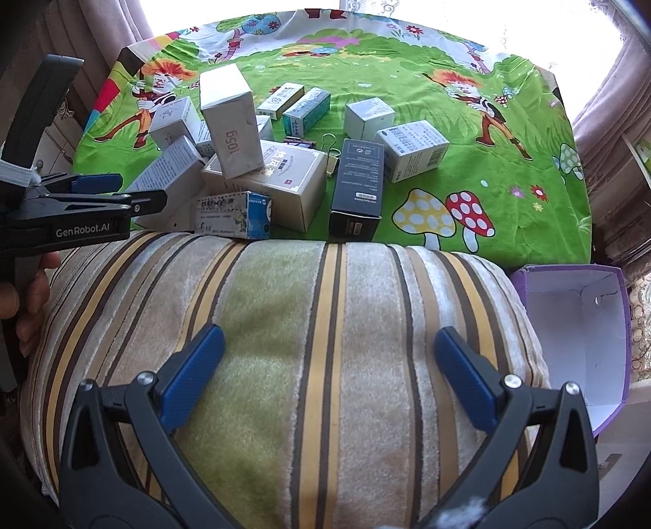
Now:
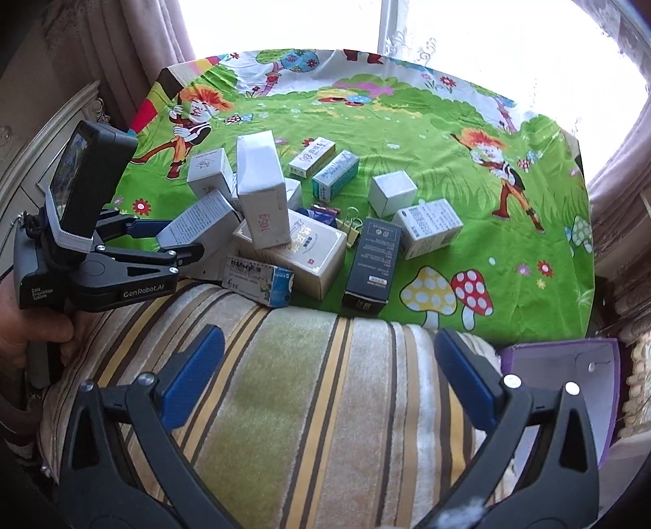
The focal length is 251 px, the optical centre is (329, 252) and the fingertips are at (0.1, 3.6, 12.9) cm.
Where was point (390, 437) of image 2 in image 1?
[413, 369]
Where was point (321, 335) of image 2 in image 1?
[310, 258]
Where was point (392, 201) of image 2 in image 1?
[370, 124]
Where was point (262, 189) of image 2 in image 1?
[226, 101]
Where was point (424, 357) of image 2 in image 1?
[435, 272]
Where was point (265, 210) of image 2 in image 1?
[231, 127]
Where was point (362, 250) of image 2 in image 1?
[344, 169]
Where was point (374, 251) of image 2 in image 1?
[358, 168]
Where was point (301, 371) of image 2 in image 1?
[290, 299]
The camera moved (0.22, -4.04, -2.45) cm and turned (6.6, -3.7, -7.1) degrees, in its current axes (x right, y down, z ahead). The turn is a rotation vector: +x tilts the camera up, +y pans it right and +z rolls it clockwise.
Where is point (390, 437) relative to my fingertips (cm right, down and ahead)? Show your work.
In image 1: (413, 369)
Lens distortion: too large to triangulate
Estimated depth ≈ 10.9 cm
Right of the camera ≈ 3.4 cm
Down from the camera ≈ 10.3 cm
From the fingertips = (right, down, depth) - fingertips = (3.4, 10.3, 10.9) - (0.1, 3.6, 12.9) = (3.3, 6.7, -2.0) cm
Would closing now pinch that exact spot? no
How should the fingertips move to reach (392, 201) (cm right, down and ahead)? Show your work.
In image 1: (370, 124)
Lens distortion: too large to triangulate
Estimated depth ≈ 26.9 cm
Right of the camera ≈ 7.0 cm
Down from the camera ≈ -5.8 cm
From the fingertips = (right, down, depth) - fingertips = (7.0, -5.8, 26.9) - (0.1, 3.6, 12.9) = (6.9, -9.4, 14.0) cm
Would closing now pinch that exact spot? no
